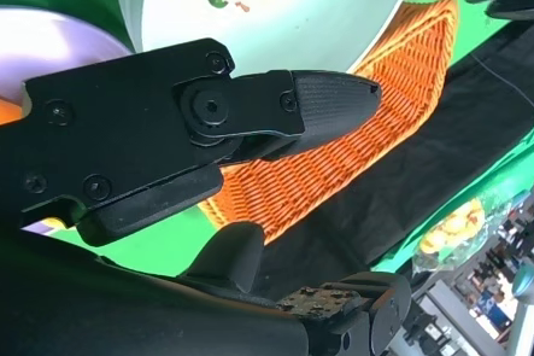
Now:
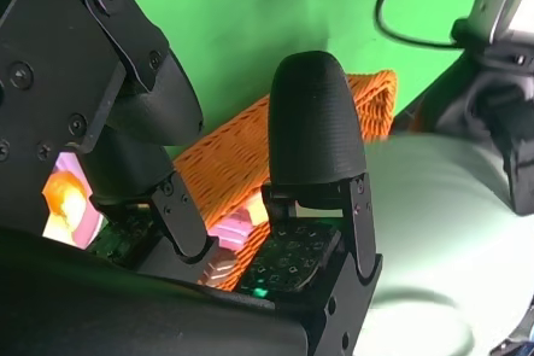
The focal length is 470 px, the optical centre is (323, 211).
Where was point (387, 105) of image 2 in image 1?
[446, 39]
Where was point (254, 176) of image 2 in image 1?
hidden
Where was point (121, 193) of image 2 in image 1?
moved
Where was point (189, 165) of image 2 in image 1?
hidden
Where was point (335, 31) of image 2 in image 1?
out of view
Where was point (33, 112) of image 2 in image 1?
on the gripper
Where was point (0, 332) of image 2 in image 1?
on the gripper
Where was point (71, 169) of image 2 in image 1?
hidden
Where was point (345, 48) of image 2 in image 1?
out of view
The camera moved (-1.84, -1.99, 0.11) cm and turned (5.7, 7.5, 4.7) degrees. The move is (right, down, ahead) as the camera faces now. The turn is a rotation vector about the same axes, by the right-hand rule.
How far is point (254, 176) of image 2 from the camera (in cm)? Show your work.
In image 1: hidden, so can't triangulate
Depth ≈ 37.6 cm
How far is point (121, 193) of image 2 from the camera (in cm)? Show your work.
In image 1: it moved, so can't triangulate
Depth ≈ 13.1 cm
